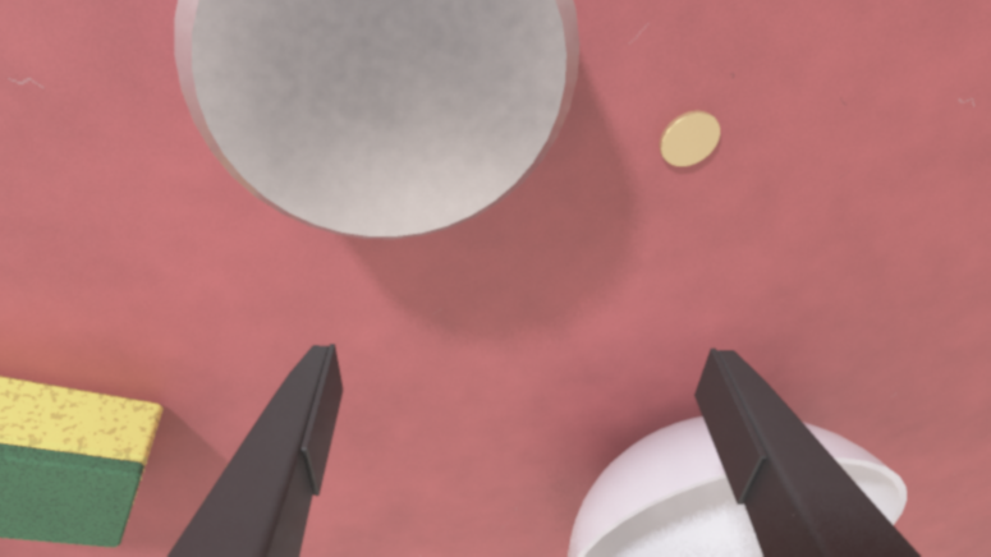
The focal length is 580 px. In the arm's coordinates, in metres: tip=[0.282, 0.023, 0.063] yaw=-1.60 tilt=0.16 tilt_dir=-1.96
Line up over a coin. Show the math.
Coin: at (689, 138)
Where the gripper would land: (463, 164)
Gap right in the image ≈ 0.070 m
Gap up in the image ≈ 0.005 m
Image right, in the arm's axes = (cos(yaw), sin(yaw)) = (cos(-1.60), sin(-1.60)) = (-0.029, -1.000)
Image up, in the arm's axes = (-sin(yaw), cos(yaw)) = (1.000, -0.029)
Move = gap right × image right + gap up × image up = 0.070 × (-0.029, -1.000) + 0.005 × (1.000, -0.029) = (0.003, -0.070) m
Goal = tip + move = (0.282, 0.023) + (0.003, -0.070) = (0.285, -0.047) m
Length of the move = √(0.003² + (-0.070)²) = 0.070 m
Lined up before moving (within 0.02 m)? 0.070 ≥ 0.02, so no
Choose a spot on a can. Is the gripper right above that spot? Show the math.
Can: at (377, 76)
Where the gripper would land: (463, 164)
Gap right in the image ≈ -0.022 m
Gap up in the image ≈ 0.043 m
Image right, in the arm's axes = (cos(yaw), sin(yaw)) = (cos(-1.60), sin(-1.60)) = (-0.029, -1.000)
Image up, in the arm's axes = (-sin(yaw), cos(yaw)) = (1.000, -0.029)
Move = gap right × image right + gap up × image up = -0.022 × (-0.029, -1.000) + 0.043 × (1.000, -0.029) = (0.044, 0.021) m
Goal = tip + move = (0.282, 0.023) + (0.044, 0.021) = (0.326, 0.044) m
Length of the move = √(0.044² + 0.021²) = 0.049 m
Lined up (within 0.02 m)? 0.049 ≥ 0.02, so no
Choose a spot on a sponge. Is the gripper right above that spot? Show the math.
Sponge: at (22, 457)
Where the gripper would land: (463, 164)
Gap right in the image ≈ -0.150 m
Gap up in the image ≈ -0.079 m
Image right, in the arm's axes = (cos(yaw), sin(yaw)) = (cos(-1.60), sin(-1.60)) = (-0.029, -1.000)
Image up, in the arm's axes = (-sin(yaw), cos(yaw)) = (1.000, -0.029)
Move = gap right × image right + gap up × image up = -0.150 × (-0.029, -1.000) + (-0.079) × (1.000, -0.029) = (-0.075, 0.152) m
Goal = tip + move = (0.282, 0.023) + (-0.075, 0.152) = (0.207, 0.175) m
Length of the move = √((-0.075)² + 0.152²) = 0.169 m
Lined up (within 0.02 m)? 0.169 ≥ 0.02, so no
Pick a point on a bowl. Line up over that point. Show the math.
Bowl: at (701, 507)
Where the gripper would land: (463, 164)
Gap right in the image ≈ 0.133 m
Gap up in the image ≈ -0.226 m
Image right, in the arm's axes = (cos(yaw), sin(yaw)) = (cos(-1.60), sin(-1.60)) = (-0.029, -1.000)
Image up, in the arm's axes = (-sin(yaw), cos(yaw)) = (1.000, -0.029)
Move = gap right × image right + gap up × image up = 0.133 × (-0.029, -1.000) + (-0.226) × (1.000, -0.029) = (-0.230, -0.126) m
Goal = tip + move = (0.282, 0.023) + (-0.230, -0.126) = (0.052, -0.103) m
Length of the move = √((-0.230)² + (-0.126)²) = 0.262 m
Lined up before moving (within 0.02 m)? 0.262 ≥ 0.02, so no
